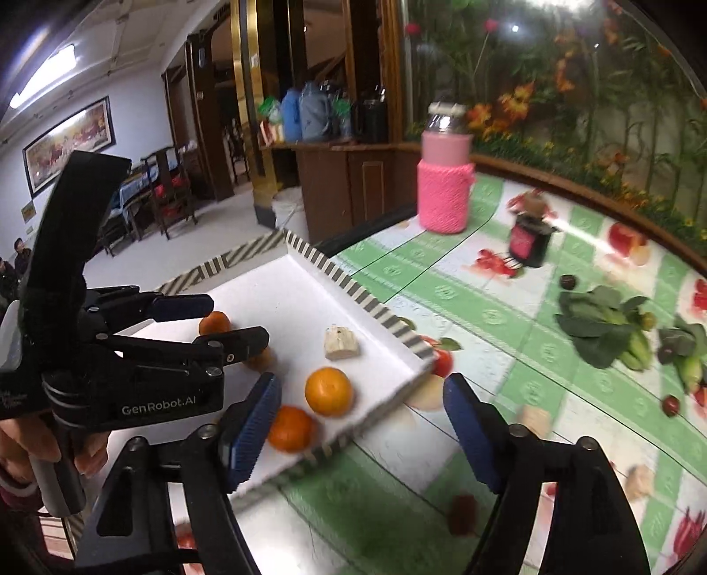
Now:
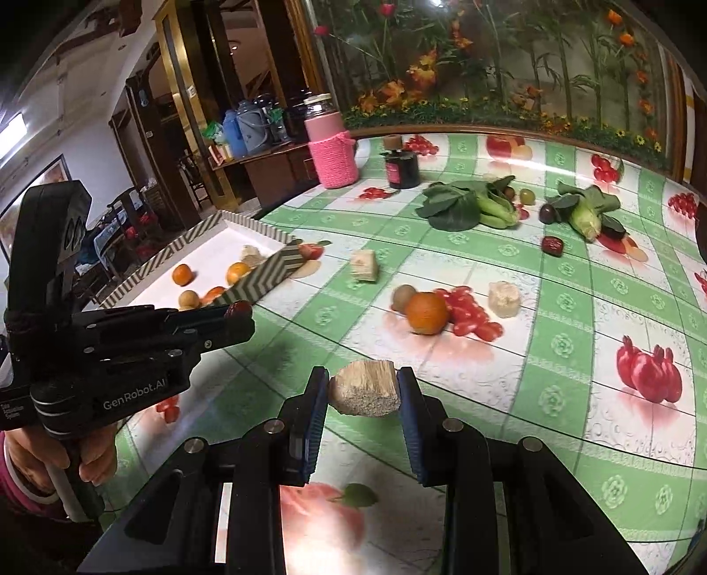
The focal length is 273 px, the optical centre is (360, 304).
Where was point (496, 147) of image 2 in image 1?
[617, 238]
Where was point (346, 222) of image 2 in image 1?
[474, 311]
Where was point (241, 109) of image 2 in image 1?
[305, 91]
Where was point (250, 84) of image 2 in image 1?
[316, 68]
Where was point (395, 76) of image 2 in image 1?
[484, 99]
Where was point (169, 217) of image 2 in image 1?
[202, 184]
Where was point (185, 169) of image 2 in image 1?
[229, 139]
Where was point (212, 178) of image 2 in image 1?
[256, 155]
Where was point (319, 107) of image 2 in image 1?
[446, 125]
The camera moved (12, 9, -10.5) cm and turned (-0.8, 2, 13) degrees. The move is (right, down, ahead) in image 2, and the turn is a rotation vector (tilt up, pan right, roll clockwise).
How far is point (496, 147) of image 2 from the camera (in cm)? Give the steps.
In image 1: (617, 238)
Lens distortion: too large to triangulate
Estimated depth ~ 39.2 cm
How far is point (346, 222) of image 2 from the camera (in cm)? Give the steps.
In image 1: (474, 311)
Lens distortion: too large to triangulate
Estimated depth ~ 35.8 cm
